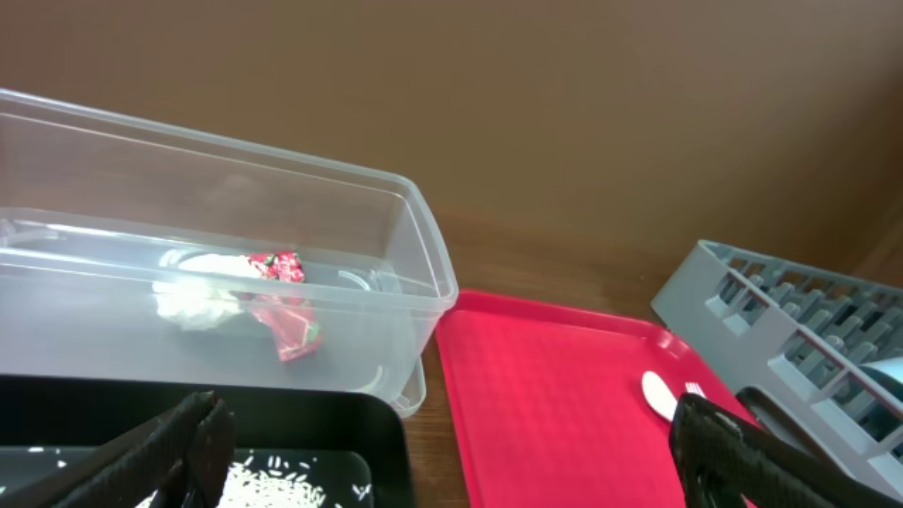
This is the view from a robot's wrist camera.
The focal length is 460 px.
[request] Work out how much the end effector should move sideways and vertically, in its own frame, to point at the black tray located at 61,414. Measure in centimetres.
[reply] left: 18.8 cm; down: 9.3 cm
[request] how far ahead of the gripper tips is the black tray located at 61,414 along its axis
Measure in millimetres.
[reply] 92 mm
